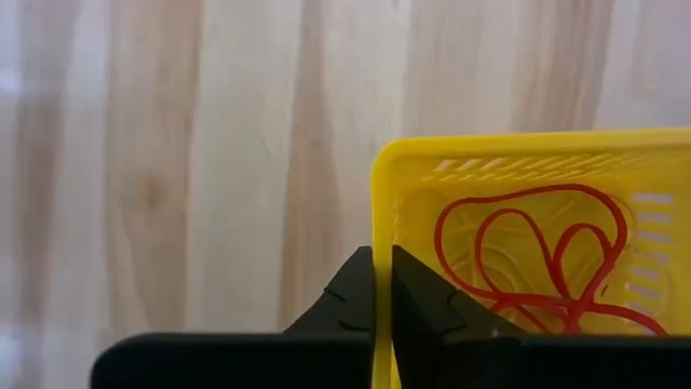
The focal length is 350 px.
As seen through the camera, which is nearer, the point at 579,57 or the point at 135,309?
the point at 579,57

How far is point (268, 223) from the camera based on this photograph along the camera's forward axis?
15.6 cm

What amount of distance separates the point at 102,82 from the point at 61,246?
0.080m

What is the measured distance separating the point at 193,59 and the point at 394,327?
13.8 cm

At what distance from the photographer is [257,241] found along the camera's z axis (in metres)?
0.157

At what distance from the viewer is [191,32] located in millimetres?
151

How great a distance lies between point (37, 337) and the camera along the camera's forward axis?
0.171 m

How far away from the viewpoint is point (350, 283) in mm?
77

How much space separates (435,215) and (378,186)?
5.9cm

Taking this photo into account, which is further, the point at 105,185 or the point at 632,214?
the point at 105,185

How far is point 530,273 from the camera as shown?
0.474 feet

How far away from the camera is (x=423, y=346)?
0.067m

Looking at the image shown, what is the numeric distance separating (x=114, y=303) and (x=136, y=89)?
3.98 inches

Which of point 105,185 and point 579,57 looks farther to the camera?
point 105,185

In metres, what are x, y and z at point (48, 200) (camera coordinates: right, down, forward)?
(-0.142, 0.001, 0.164)

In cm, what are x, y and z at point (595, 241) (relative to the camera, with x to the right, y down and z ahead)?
(10.0, 1.8, 14.1)

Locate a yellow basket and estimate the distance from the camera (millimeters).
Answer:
(518, 195), 140 millimeters

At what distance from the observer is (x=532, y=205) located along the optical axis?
0.140m
